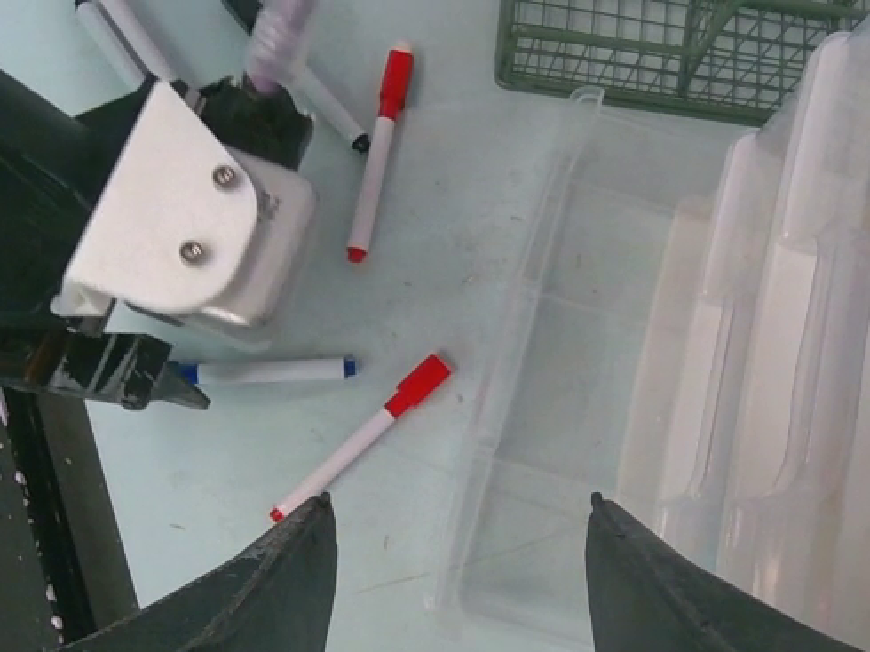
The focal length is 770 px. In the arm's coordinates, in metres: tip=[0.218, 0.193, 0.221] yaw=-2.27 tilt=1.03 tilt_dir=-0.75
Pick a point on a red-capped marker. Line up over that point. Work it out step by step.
Red-capped marker: pixel (427, 377)
Going straight down, the gripper lands at: (424, 522)
Offset right in the picture ≈ 0.001 m
Offset up in the picture ≈ 0.066 m
Picture right, in the arm's axes = (cos(yaw), sin(yaw)) = (cos(-2.27), sin(-2.27)) = (-0.644, -0.765)
Picture up, in the arm's axes = (-sin(yaw), cos(yaw)) = (0.765, -0.644)
Move = offset right × picture right + offset up × picture up = 0.001 × (-0.644, -0.765) + 0.066 × (0.765, -0.644) = (0.050, -0.043) m
Goal = tip + move = (0.218, 0.193) + (0.050, -0.043) = (0.268, 0.150) m
Length of the move = √(0.050² + (-0.043)²) = 0.066 m
Lined up before moving (within 0.02 m)? 0.066 ≥ 0.02, so no
